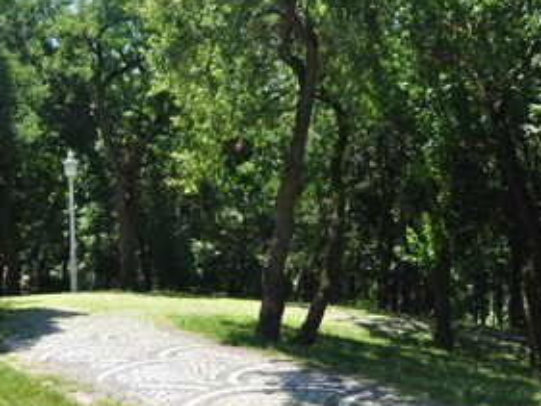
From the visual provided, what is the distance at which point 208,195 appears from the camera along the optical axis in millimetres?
39842

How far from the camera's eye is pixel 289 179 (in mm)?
16760

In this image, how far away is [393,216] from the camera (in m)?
26.7

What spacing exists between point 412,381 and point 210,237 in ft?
102

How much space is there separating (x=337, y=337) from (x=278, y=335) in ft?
10.7

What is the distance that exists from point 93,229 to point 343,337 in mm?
22545

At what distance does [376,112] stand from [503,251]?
12448 millimetres

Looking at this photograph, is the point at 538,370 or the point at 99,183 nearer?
the point at 538,370

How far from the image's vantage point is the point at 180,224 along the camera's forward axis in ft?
136

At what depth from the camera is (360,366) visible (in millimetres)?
14423

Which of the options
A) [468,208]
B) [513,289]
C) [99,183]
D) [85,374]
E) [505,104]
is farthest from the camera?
[99,183]

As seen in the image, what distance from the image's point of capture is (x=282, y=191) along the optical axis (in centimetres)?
1684

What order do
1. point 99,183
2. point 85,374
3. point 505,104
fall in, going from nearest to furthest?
1. point 85,374
2. point 505,104
3. point 99,183

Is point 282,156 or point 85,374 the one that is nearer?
point 85,374

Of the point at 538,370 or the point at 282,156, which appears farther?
the point at 282,156

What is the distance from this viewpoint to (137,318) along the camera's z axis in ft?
64.8

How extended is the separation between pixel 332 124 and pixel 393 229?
731 centimetres

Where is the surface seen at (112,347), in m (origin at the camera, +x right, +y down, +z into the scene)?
(-2.89, 2.64, 15.39)

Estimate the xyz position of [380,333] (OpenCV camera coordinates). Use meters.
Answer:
(2.79, 3.37, 22.62)

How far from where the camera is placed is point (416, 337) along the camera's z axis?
22.7 m

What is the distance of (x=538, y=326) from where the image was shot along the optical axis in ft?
57.7

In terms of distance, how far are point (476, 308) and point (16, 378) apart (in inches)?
1555

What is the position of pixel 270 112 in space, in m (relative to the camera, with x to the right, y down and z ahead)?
(-0.01, -1.97, 18.36)
